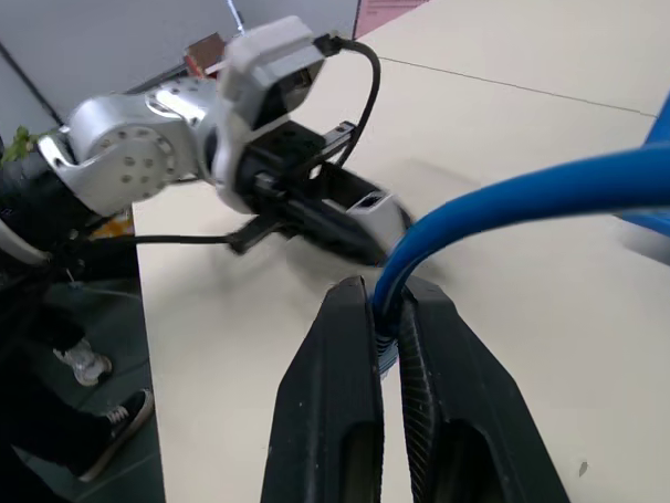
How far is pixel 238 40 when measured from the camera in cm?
19.7

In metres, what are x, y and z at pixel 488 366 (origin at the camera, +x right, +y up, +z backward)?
(0.024, -0.018, -0.068)

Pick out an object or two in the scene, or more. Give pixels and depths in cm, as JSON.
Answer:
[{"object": "coupler", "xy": [375, 206], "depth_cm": 22.3}]

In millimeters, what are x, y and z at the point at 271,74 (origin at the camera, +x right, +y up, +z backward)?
(-29, 80, -197)

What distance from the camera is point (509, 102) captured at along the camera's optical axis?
38.4 centimetres

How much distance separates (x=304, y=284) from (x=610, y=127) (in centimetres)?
24.6

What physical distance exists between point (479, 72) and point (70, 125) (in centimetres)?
37.5

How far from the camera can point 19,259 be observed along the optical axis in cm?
25.9

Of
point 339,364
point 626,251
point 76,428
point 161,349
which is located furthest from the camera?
point 76,428

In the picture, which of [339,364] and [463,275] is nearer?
[339,364]

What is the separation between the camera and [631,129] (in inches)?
11.88

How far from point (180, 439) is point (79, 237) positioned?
14.3 centimetres

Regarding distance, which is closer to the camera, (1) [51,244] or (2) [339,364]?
(2) [339,364]

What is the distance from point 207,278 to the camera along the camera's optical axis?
0.340 meters

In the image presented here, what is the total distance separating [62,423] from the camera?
0.979 m

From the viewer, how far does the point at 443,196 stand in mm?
317

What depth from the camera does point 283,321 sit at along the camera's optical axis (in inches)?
10.99

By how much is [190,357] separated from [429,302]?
239mm
